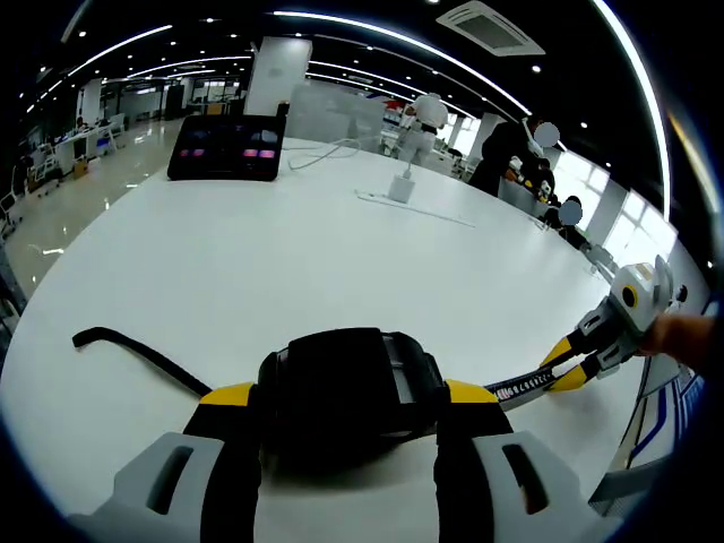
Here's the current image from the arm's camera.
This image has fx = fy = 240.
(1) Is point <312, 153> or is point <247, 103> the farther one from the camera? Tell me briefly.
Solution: I'd go with point <247, 103>.
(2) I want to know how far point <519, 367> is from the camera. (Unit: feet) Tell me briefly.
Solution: Roughly 0.7 ft.
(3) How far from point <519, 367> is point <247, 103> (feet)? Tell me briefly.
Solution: Roughly 14.7 ft.
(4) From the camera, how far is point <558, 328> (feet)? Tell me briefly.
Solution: I'd estimate 0.9 ft.
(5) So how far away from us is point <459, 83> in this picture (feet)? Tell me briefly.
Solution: The depth is 11.5 ft.
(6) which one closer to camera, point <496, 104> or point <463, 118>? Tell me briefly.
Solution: Point <496, 104>, it seems.
